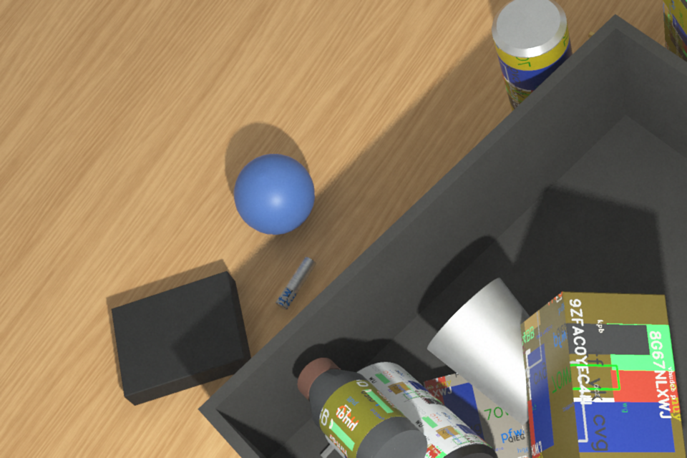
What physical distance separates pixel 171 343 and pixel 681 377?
0.381 metres

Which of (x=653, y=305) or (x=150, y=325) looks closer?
(x=653, y=305)

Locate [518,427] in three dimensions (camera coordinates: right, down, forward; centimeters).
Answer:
(12.2, 13.8, 88.9)

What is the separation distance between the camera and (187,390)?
99.1 centimetres

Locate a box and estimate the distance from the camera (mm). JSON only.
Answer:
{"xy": [180, 338], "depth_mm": 987}

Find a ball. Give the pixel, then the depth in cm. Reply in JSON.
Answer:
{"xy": [274, 194], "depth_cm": 98.0}

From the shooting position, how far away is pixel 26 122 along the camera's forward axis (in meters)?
1.152

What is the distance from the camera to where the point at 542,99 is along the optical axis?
2.915 feet

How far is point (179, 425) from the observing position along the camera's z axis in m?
0.979

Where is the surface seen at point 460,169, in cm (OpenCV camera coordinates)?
(8.0, -4.1, 87.8)

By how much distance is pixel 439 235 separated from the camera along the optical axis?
0.910 meters

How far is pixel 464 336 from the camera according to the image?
2.796ft

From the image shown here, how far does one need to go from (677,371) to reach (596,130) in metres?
0.198

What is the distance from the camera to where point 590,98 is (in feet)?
3.077

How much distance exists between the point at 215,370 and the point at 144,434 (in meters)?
0.076

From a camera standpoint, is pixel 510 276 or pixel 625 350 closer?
pixel 625 350

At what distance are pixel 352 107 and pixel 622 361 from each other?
38.0 centimetres

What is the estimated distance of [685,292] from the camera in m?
0.921

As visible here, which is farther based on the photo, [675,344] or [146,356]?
[146,356]
